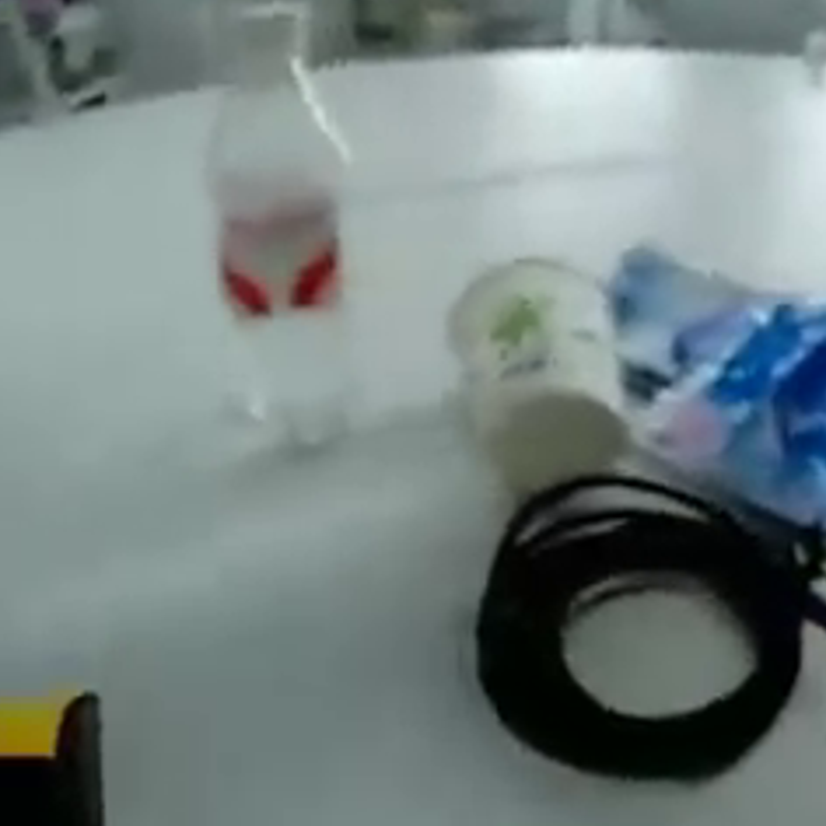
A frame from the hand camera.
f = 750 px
[request] If the photo were rotated 180 degrees, which side of the blue tissue pack seen at (792, 404) would the white paper cup seen at (530, 327) be on, left or right?
a) right b) left
[reply] a
[request] Hauling the white paper cup seen at (530, 327) over to the blue tissue pack seen at (792, 404), which side of the white paper cup seen at (530, 327) is the trailing side, left or right?
a) right b) left
[reply] b
